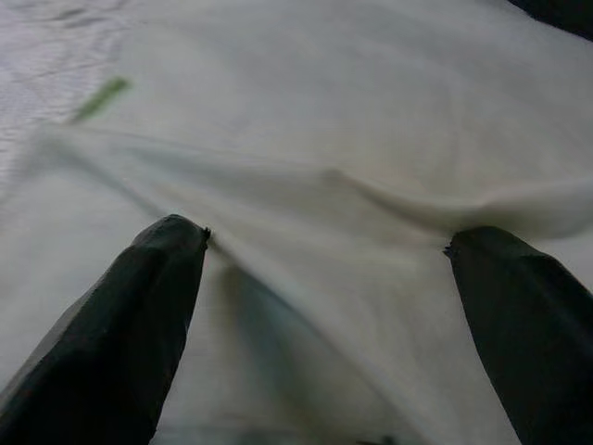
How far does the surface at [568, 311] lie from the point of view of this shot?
Approximately 6.2 centimetres.
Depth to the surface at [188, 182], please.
Approximately 12.0 centimetres.
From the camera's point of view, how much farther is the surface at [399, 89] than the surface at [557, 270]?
Approximately 7.4 centimetres.
